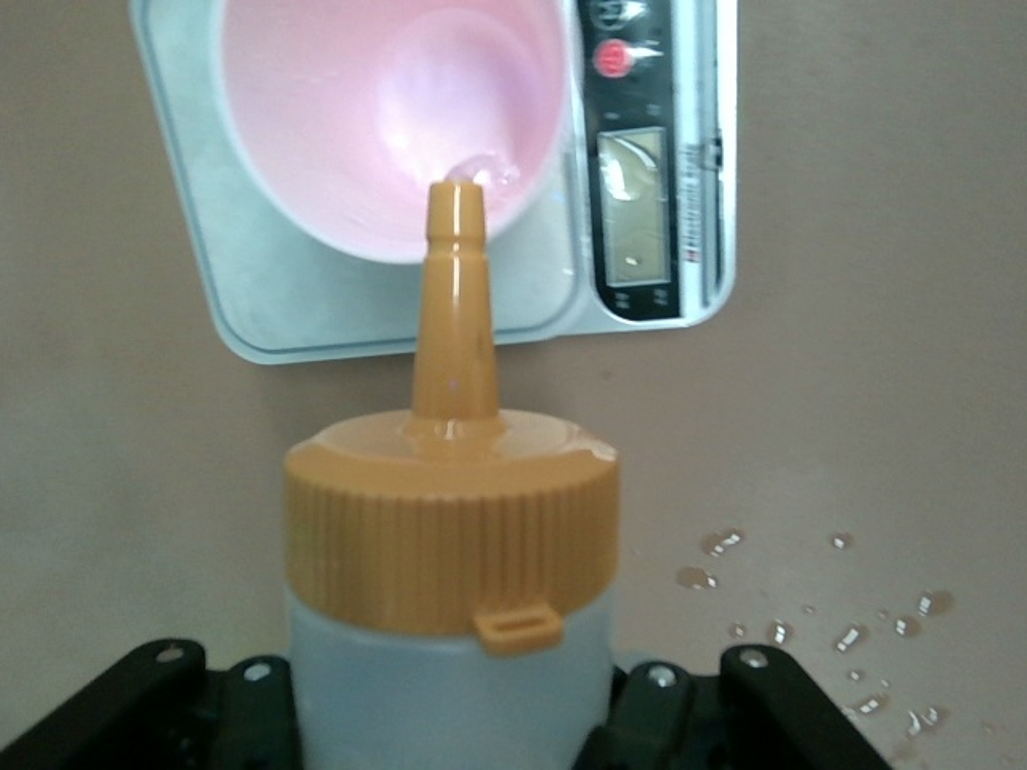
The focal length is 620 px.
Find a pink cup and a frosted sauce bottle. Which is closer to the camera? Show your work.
Pink cup: at (355, 103), depth ≈ 17.7 cm
Frosted sauce bottle: at (454, 520), depth ≈ 7.5 cm
Comparison: 7.5 < 17.7
Answer: frosted sauce bottle
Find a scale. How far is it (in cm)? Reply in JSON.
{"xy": [621, 247], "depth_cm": 22.8}
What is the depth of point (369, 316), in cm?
23.4
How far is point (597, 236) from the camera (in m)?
0.228
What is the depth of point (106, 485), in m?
0.320
